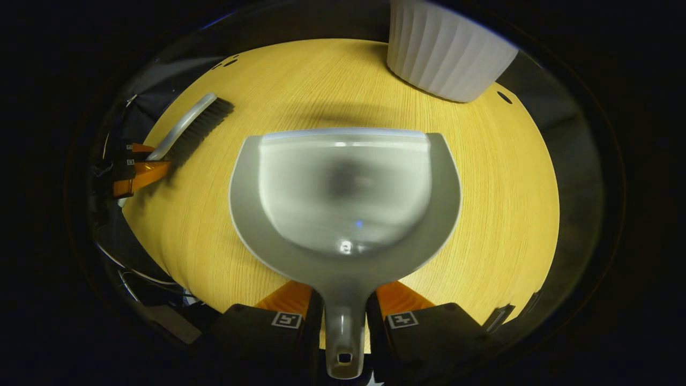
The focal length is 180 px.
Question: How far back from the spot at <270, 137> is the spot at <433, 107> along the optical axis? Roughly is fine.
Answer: approx. 40 millimeters

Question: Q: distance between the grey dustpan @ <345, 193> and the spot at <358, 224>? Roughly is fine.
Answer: approx. 35 millimeters

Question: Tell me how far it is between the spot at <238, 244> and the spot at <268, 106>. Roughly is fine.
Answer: approx. 230 millimeters

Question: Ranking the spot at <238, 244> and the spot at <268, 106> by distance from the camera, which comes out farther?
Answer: the spot at <268, 106>

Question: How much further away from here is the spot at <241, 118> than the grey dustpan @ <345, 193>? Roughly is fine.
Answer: approx. 53 millimeters

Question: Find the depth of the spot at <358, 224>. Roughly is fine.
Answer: approx. 154 millimeters

